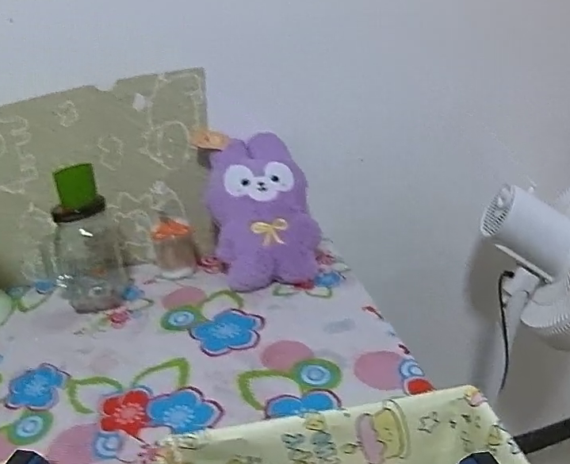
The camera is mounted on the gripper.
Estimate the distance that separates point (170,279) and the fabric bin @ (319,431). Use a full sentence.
As the crow flies, point (170,279) to the fabric bin @ (319,431) is 452 millimetres.
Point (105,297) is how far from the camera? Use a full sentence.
Point (105,297) is at a depth of 594 millimetres.
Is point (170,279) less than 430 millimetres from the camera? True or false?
False.
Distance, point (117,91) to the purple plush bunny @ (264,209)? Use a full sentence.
Point (117,91) and the purple plush bunny @ (264,209) are 274 millimetres apart.
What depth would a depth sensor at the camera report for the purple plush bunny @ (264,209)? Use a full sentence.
In this image, the depth of the purple plush bunny @ (264,209) is roughly 625 millimetres.
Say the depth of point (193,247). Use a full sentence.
Point (193,247) has a depth from the camera of 683 millimetres.
